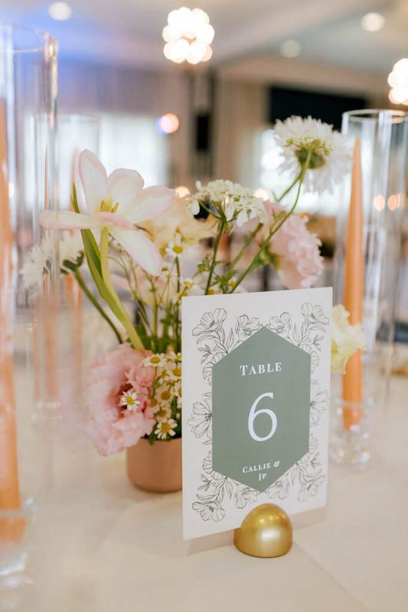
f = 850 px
Question: Q: distance between the copper bud vase at pixel (155, 465) and the table number card at pixel (254, 404)? (in m)
Answer: approx 0.115 m

Question: Distance of the flower arrangement at pixel (169, 271) relative to the point at (32, 171)? (in m)
Answer: They're about 0.165 m apart.

Question: How far apart are the gold ball card holder at pixel (264, 532) and the peach taper candle at pixel (355, 292) in real space, point to point? (in m)
Answer: They're about 0.255 m apart.

Question: What's the camera's distance to the peach taper candle at pixel (355, 292)? (in m)
Answer: Around 0.771 m.

